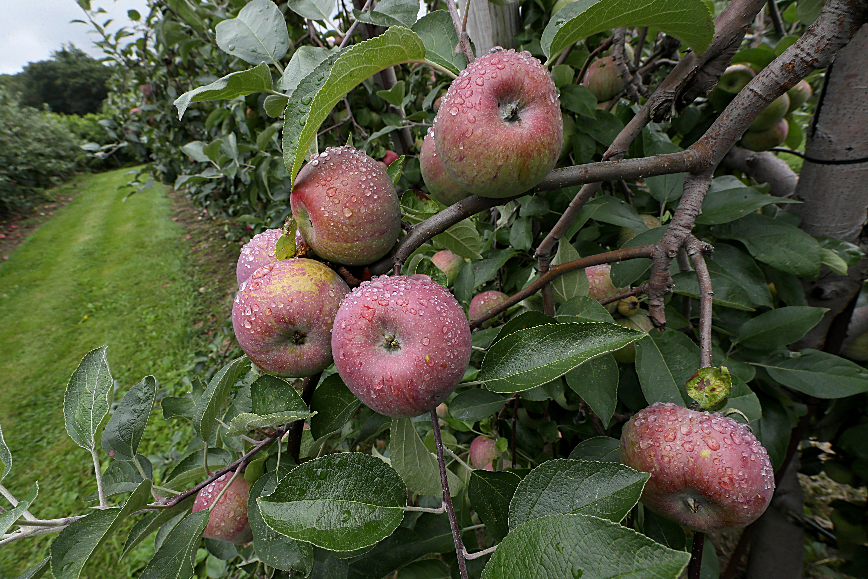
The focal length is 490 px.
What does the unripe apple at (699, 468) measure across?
7.8 cm.
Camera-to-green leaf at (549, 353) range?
23.0 cm.
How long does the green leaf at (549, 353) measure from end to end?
7.8 cm.
